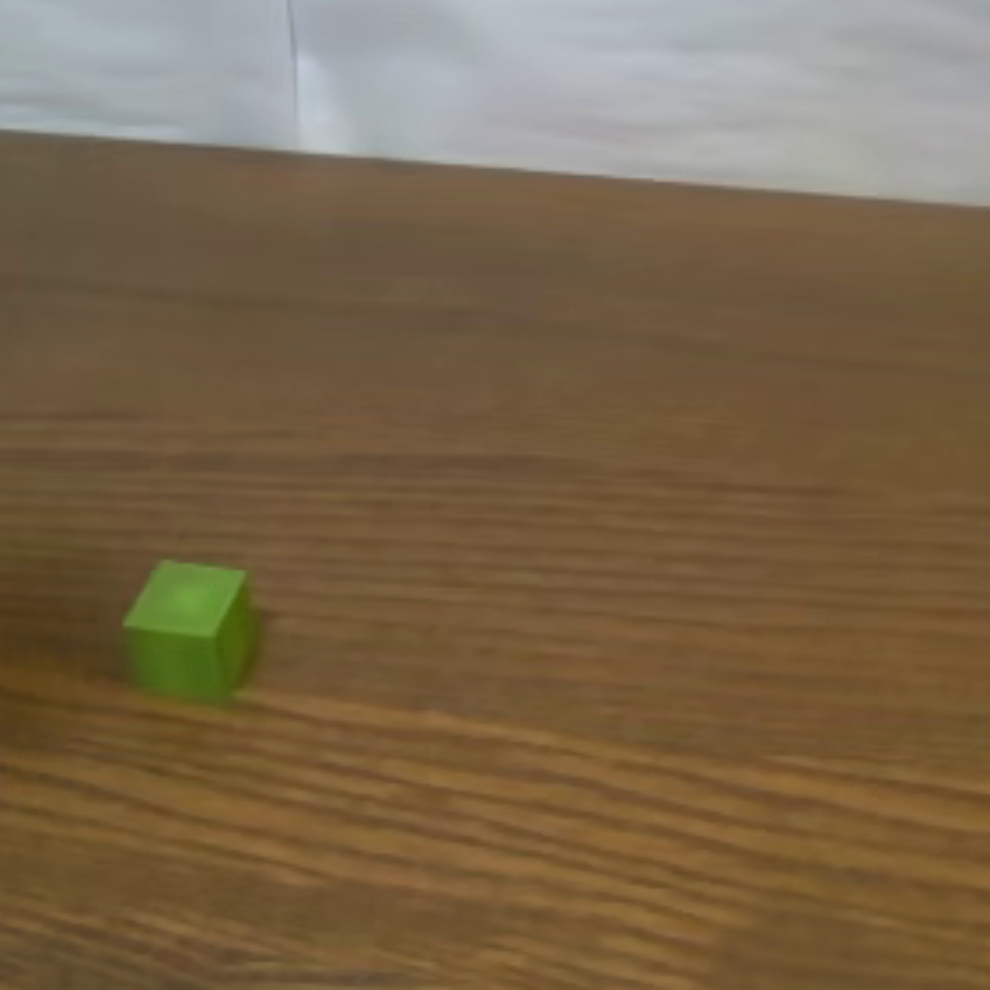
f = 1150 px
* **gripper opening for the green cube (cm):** 3.6
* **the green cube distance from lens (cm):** 30.6
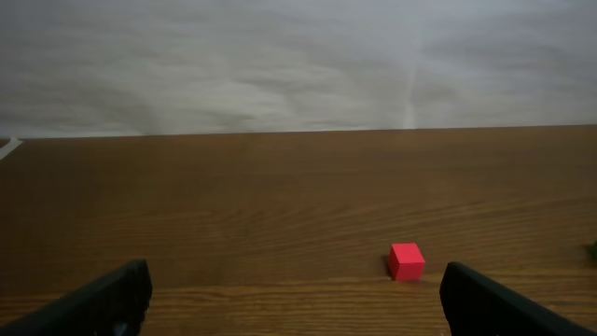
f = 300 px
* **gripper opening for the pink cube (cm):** 3.7
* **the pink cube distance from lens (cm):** 29.6
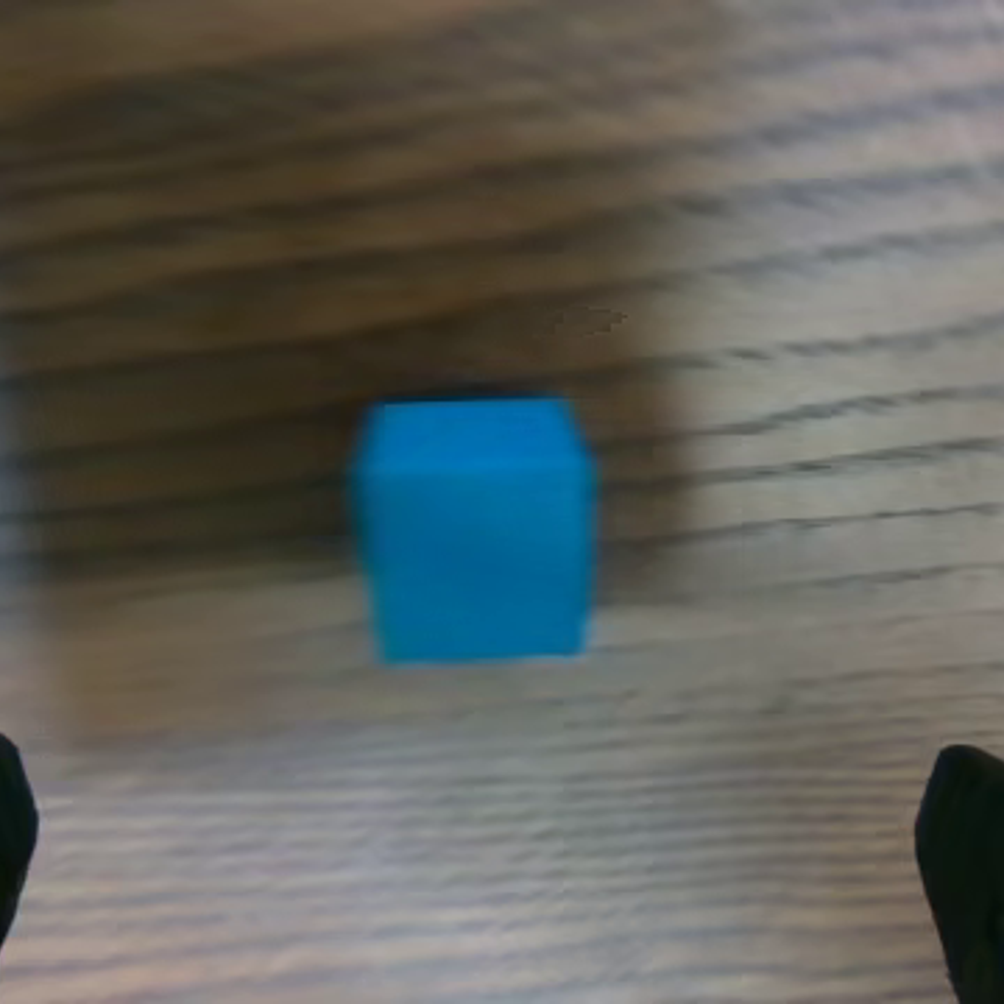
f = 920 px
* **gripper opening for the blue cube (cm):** 2.8
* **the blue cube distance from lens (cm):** 10.5
